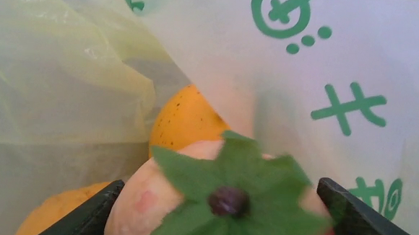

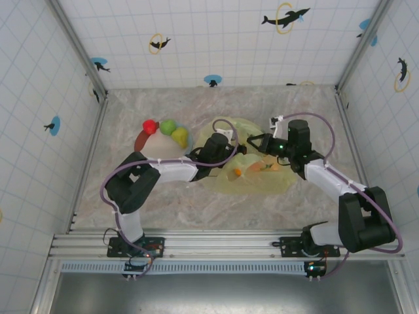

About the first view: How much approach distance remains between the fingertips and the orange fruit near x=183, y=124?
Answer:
5.0 centimetres more.
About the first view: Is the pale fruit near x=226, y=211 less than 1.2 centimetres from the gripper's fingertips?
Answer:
No.
